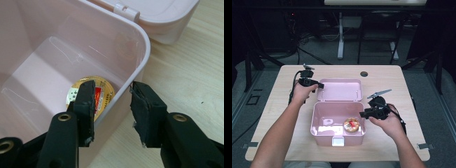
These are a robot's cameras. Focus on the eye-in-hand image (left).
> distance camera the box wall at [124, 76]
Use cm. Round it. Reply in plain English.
From the lens, the box wall at [124, 76] is about 23 centimeters away.
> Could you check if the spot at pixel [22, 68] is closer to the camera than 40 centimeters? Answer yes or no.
Yes.
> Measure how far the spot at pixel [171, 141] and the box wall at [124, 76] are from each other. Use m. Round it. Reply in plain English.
The segment joining the spot at pixel [171, 141] and the box wall at [124, 76] has a length of 0.17 meters.
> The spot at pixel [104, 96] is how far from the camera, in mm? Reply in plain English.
The camera sees the spot at pixel [104, 96] at a depth of 205 millimeters.
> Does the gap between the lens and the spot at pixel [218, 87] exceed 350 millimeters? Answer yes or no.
No.
